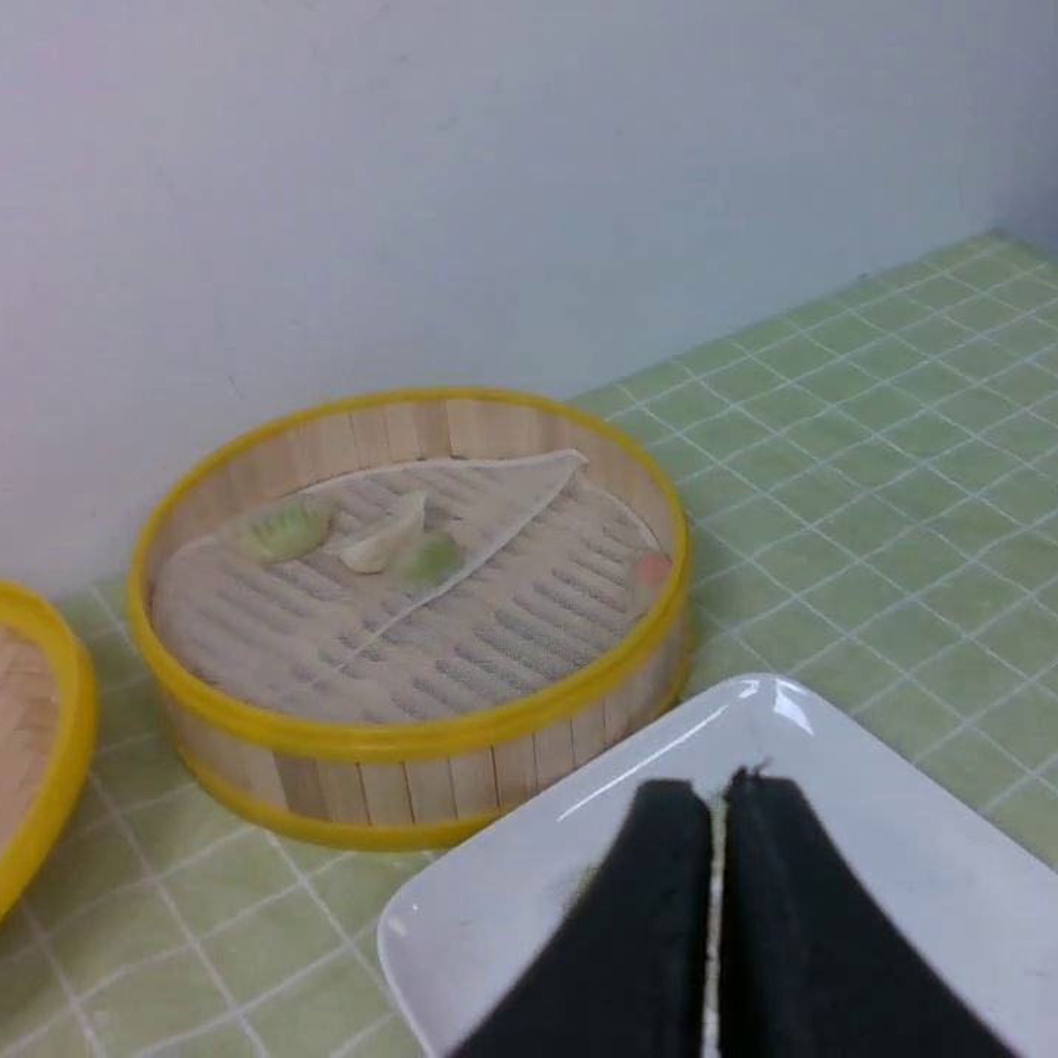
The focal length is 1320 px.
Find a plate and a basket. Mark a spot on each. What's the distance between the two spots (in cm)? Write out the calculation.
Plate: pixel (1039, 960), depth ≈ 52.9 cm
Basket: pixel (347, 783), depth ≈ 54.9 cm
Difference in the image plane ≈ 28.8 cm
Depth difference = 54.9 - 52.9 = 2.0 cm
Straight-line distance = √(difference in the image plane² + depth difference²) = √(28.8² + 2.0²) = 28.9 cm
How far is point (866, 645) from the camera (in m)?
0.679
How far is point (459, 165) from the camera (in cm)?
71.8
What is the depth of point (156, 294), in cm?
64.9
